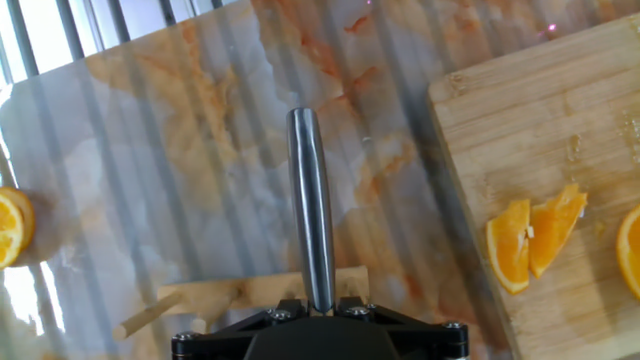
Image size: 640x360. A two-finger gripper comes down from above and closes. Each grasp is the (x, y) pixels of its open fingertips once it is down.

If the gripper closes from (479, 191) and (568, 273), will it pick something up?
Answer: Yes

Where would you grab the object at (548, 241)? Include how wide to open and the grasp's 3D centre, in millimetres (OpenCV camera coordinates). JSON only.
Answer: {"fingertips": [[484, 201], [565, 260]], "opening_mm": 71, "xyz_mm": [145, 33, 328]}

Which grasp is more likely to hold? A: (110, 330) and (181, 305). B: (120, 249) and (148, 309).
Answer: A

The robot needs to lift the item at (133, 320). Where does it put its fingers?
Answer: [[136, 297], [155, 337]]

